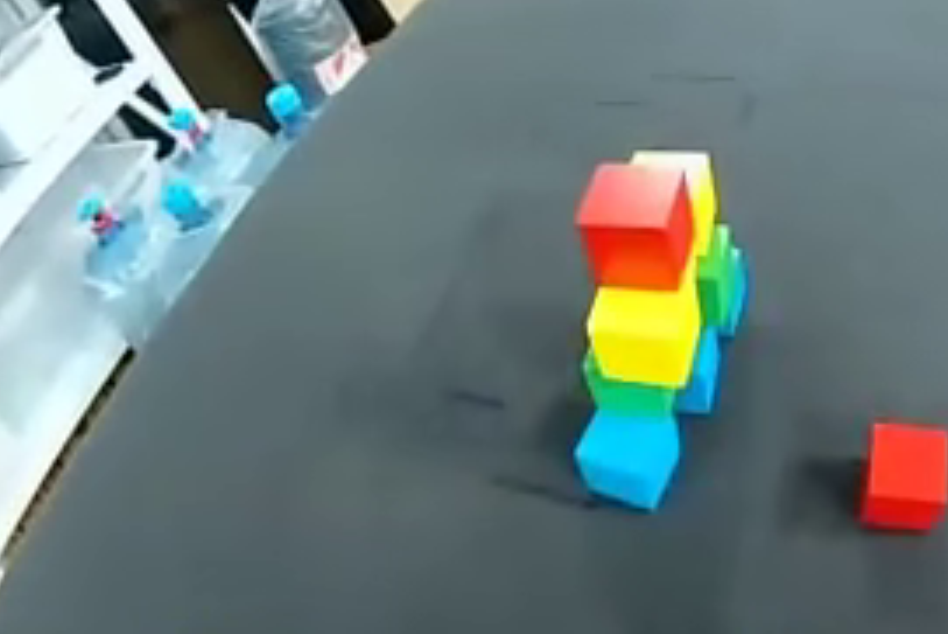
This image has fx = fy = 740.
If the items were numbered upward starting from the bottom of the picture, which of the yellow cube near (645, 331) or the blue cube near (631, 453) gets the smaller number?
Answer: the blue cube
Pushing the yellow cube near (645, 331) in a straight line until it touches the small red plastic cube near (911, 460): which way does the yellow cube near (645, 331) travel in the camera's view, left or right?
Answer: right
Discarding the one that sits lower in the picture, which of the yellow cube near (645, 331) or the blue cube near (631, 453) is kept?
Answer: the yellow cube
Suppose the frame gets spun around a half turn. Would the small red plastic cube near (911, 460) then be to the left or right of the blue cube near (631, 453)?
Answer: left
